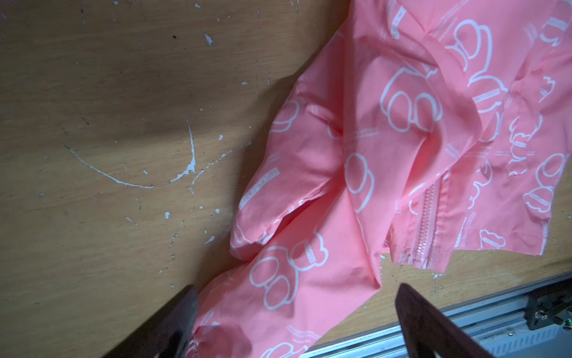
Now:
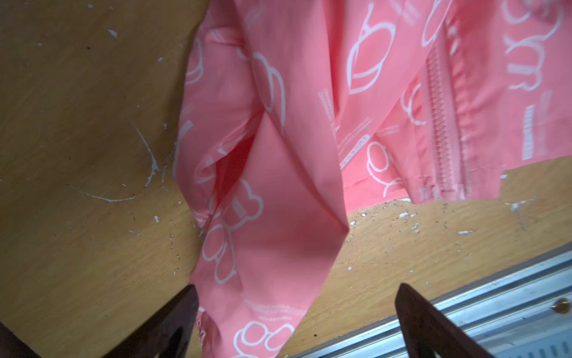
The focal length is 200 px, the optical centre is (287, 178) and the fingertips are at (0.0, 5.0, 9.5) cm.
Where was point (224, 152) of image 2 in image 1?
[301, 203]
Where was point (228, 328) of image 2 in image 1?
[261, 346]
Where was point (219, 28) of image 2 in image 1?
[319, 106]
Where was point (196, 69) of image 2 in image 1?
[285, 121]
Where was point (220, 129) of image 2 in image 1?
[301, 185]
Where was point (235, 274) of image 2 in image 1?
[286, 304]
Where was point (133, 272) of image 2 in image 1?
[108, 261]
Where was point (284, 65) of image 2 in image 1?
[379, 174]
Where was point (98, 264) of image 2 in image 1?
[61, 243]
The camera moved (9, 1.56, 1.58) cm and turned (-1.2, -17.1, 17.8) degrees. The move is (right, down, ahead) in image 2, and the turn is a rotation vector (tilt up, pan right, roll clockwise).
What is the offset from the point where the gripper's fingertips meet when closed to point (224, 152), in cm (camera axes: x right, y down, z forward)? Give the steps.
In image 1: (301, 203)
Lens distortion: small
Without the rotation = (301, 203) rotated by (1.2, 17.1, -17.8) degrees = (370, 185)
Parallax in x = 370 − 224 = 146 px
Pixels from centre = 370 − 287 = 83 px
Depth = (focal length × move right − pixels from centre × move ahead) ÷ parallax = (200 × 9 − 83 × 1.58) ÷ 146 = (1800 − 131.14) ÷ 146 = 1668.86 ÷ 146 = 11.4 cm
Right of the camera = (x − centre x) × depth ÷ focal length = (224 − 287) × 11.4 ÷ 200 = -3.6 cm
Down from the camera = (y − centre y) × depth ÷ focal length = (152 − 178) × 11.4 ÷ 200 = -1.5 cm
Offset = (right, down, depth) − fingertips = (-3.6, -1.5, 11.4) − (0.0, 5.0, 9.5) = (-3.6, -6.5, 1.9) cm
Between the fingers? no
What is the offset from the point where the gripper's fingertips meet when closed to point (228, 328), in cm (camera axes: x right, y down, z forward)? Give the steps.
In image 1: (261, 346)
Lens distortion: small
Without the rotation = (261, 346) rotated by (1.2, 17.1, -17.8) degrees = (374, 337)
Parallax in x = 374 − 228 = 146 px
Pixels from centre = 374 − 287 = 87 px
Depth = (focal length × move right − pixels from centre × move ahead) ÷ parallax = (200 × 9 − 87 × 1.58) ÷ 146 = (1800 − 137.46) ÷ 146 = 1662.54 ÷ 146 = 11.4 cm
Right of the camera ≈ -3.4 cm
Down from the camera ≈ 8.0 cm
Offset = (right, down, depth) − fingertips = (-3.4, 8.0, 11.4) − (0.0, 5.0, 9.5) = (-3.4, 3.0, 1.9) cm
Between the fingers? no
